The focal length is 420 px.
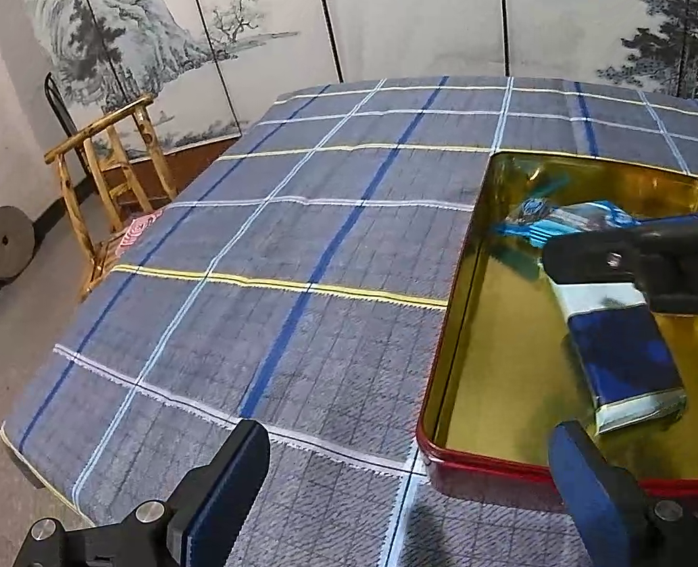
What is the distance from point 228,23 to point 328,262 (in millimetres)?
1291

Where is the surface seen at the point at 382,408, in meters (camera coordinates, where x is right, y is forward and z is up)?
(0.017, 0.215, -0.067)

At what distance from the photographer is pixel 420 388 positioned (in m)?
0.22

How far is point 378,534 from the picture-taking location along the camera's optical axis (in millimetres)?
166

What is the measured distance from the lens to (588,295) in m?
0.21

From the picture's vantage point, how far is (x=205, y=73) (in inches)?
53.11

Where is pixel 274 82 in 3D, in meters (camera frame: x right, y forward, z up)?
(-0.269, 1.285, 0.681)

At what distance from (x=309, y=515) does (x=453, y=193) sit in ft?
0.91

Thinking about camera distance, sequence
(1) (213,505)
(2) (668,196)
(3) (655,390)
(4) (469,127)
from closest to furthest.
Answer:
(1) (213,505) → (3) (655,390) → (2) (668,196) → (4) (469,127)

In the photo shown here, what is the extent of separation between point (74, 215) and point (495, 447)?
1341mm

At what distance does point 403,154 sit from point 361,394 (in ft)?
0.93

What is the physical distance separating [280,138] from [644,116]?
1.602 ft

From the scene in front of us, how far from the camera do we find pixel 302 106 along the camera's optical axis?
0.63m

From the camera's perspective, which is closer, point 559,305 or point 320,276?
point 559,305

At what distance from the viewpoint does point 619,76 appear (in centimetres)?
84.7

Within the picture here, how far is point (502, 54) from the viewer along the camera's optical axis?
0.96 m

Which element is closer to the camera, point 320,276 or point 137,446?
point 137,446

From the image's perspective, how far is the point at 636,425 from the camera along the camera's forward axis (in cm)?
16.5

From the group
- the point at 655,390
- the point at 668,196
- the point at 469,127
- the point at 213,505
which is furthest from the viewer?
the point at 469,127

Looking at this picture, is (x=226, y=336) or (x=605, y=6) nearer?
(x=226, y=336)

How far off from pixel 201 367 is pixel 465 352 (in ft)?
0.57

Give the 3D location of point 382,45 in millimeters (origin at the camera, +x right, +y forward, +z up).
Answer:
(74, 1065, 691)

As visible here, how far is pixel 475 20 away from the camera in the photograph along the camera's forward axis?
3.017 ft
